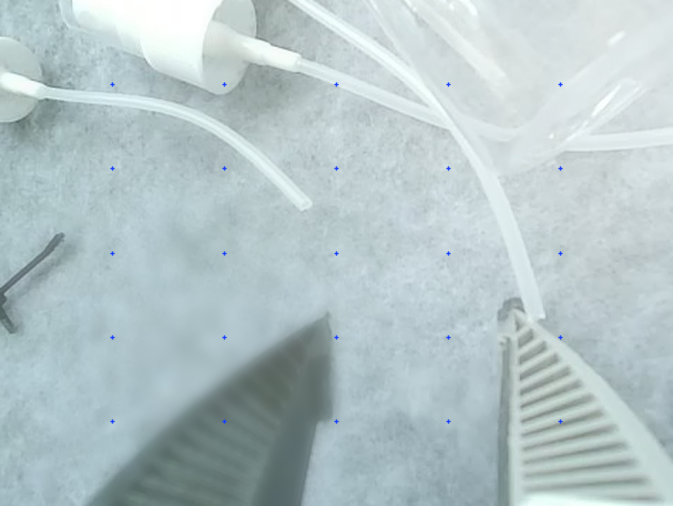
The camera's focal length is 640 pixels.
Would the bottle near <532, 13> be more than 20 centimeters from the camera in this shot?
No

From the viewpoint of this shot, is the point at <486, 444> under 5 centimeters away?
No

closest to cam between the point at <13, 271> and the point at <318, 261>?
The point at <318, 261>

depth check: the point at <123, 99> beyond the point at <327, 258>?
Yes

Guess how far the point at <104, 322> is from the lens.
17.6 centimeters

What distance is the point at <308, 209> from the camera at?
14.5 centimeters

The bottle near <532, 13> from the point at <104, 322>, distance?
13.1 centimeters

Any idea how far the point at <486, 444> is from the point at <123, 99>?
12.1 centimeters

